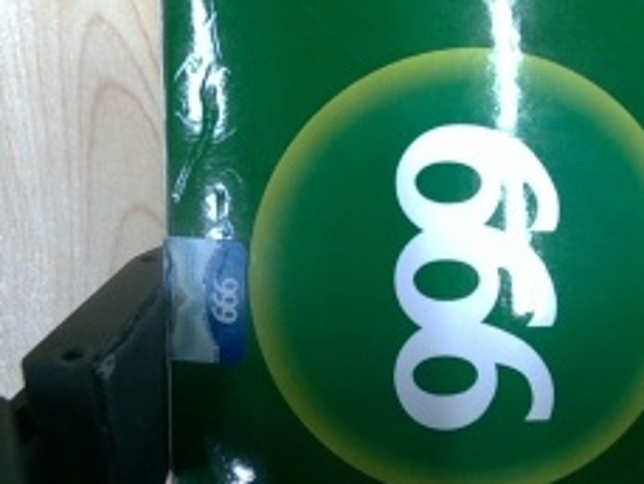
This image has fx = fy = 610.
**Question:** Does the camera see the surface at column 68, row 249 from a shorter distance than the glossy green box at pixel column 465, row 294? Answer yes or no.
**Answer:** no

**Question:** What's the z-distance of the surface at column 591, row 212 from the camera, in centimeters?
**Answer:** 6.2 cm

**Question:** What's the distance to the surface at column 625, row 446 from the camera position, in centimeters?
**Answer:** 6.4 cm

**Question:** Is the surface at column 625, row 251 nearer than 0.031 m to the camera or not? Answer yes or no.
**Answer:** no

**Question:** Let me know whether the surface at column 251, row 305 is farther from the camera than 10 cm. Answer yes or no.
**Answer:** no

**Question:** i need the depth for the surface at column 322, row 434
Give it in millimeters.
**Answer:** 66 mm

